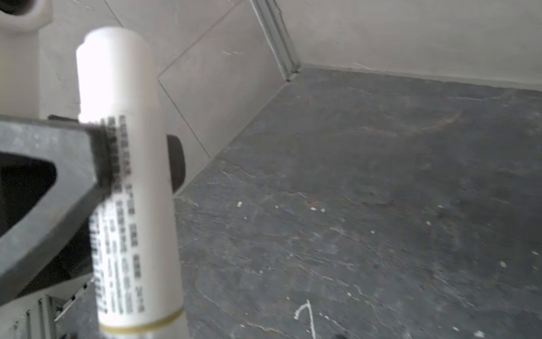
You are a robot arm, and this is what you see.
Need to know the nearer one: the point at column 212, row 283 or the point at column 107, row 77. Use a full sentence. Between the point at column 212, row 283 and the point at column 107, row 77, the one more in the foreground is the point at column 107, row 77.
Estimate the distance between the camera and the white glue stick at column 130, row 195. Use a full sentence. Measured from the camera, the white glue stick at column 130, row 195 is 8.3 cm away.
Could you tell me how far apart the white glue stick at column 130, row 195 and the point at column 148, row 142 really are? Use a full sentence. The 3D distance between the white glue stick at column 130, row 195 and the point at column 148, row 142 comes to 1.5 cm.
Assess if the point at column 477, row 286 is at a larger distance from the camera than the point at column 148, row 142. Yes.
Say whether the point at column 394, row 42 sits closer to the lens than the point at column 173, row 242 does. No.
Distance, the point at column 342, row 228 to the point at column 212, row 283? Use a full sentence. From the point at column 342, row 228 to the point at column 212, row 283 it is 19.2 cm.
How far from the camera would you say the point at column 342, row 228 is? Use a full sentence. In this image, the depth of the point at column 342, row 228 is roughly 46.1 cm.
